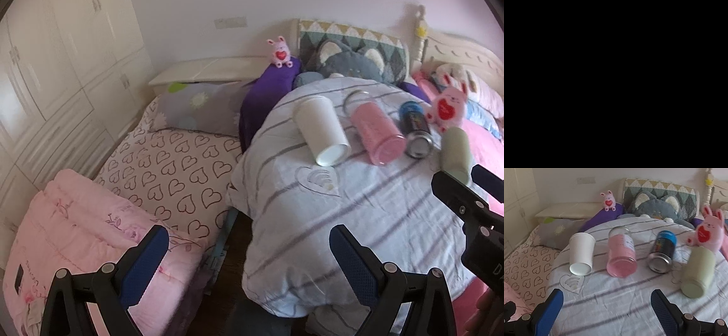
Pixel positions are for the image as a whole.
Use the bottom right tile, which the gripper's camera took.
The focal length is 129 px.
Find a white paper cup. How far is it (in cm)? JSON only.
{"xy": [581, 257], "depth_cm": 28.6}
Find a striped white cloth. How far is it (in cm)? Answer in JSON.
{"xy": [619, 312], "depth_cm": 23.0}
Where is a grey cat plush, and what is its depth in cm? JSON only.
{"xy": [657, 208], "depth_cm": 86.7}
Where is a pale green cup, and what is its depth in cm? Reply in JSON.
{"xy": [697, 272], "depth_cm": 20.8}
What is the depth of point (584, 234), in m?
0.33
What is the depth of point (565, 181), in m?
1.40
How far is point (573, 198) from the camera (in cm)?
153.2
